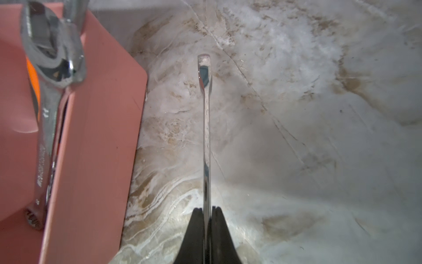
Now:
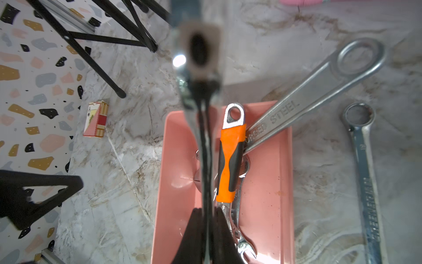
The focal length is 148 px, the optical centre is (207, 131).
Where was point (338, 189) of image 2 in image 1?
[187, 137]
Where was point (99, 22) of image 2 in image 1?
out of view
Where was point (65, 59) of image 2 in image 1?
out of view
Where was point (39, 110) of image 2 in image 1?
out of view
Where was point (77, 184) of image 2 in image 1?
moved
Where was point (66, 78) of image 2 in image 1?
out of view
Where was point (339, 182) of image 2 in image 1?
[189, 129]
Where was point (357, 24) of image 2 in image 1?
out of view
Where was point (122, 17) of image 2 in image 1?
out of view
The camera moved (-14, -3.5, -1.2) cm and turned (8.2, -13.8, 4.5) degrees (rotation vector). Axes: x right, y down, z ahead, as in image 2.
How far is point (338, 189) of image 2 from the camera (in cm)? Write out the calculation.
In image 1: (187, 137)
Lens distortion: small
Corrected for the turn = (187, 137) rotated by (-8.2, 13.8, -4.5) degrees = (224, 159)
Parallax in x = 224 − 338 = -114 px
Pixels from centre = 224 − 207 = 17 px
Depth = (focal length × move right − pixels from centre × move ahead) / parallax = (148 × (-14) − 17 × (-1.2)) / (-114) = (-2072 − (-20.4)) / (-114) = -2051.6 / (-114) = 18.0 cm
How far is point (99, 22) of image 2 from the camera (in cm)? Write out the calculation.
In image 1: out of view, so can't triangulate
Estimated depth ≈ 55.5 cm
